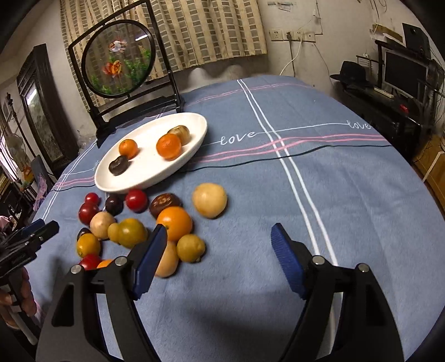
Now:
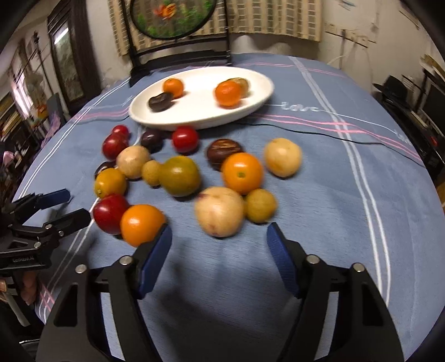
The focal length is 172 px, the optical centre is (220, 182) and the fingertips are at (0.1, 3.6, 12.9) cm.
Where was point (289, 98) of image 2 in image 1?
[229, 130]
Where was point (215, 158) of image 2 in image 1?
[155, 214]
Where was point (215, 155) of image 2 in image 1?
[154, 211]
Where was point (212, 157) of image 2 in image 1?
[153, 213]
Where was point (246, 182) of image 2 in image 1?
[172, 232]
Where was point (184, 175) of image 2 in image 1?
[131, 233]
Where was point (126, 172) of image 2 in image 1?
[98, 235]
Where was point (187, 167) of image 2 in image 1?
[132, 228]
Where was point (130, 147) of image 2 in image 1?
[98, 214]
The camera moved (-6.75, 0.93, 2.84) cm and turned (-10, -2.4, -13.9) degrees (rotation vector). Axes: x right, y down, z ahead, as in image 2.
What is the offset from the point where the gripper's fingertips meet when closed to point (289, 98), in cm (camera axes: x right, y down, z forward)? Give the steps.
Same point in image 1: (229, 130)
Lens distortion: too large to triangulate
Estimated depth ≈ 26.9 cm
Right of the camera ≈ 12.7 cm
Down from the camera ≈ -15.2 cm
Offset = (right, down, depth) - fingertips = (12.7, -15.2, 26.9) - (0.1, 3.6, 12.9) = (12.6, -18.8, 14.0) cm
Between the fingers? no
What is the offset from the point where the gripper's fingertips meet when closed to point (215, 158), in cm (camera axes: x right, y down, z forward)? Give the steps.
Same point in image 1: (155, 214)
Lens distortion: too large to triangulate
Estimated depth ≈ 17.3 cm
Right of the camera = (x - centre x) × depth / focal length = (215 - 220) × 17.3 / 172 = -0.5 cm
Down from the camera = (y - centre y) × depth / focal length = (158 - 182) × 17.3 / 172 = -2.4 cm
Offset = (right, down, depth) - fingertips = (-0.5, -2.4, 17.3) - (0.1, 3.6, 12.9) = (-0.6, -6.0, 4.4) cm
Between the fingers? no
